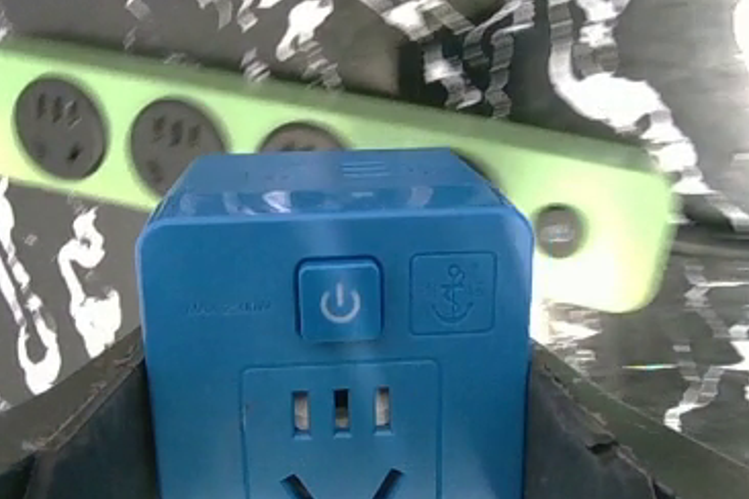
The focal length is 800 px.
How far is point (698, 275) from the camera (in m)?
0.261
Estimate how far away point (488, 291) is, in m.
0.119
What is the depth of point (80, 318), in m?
0.338
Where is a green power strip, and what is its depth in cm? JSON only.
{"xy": [121, 123], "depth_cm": 26.7}
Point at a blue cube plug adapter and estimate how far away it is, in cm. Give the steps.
Location: (336, 297)
Edge pixels: (148, 363), (528, 347)
Span in pixels = √((528 − 148)² + (363 − 347)²) = 380 px
Physical span ≈ 5.7 cm
Depth = focal length × physical span ÷ span in pixels = 800 × 5.7 ÷ 380 = 12.0 cm
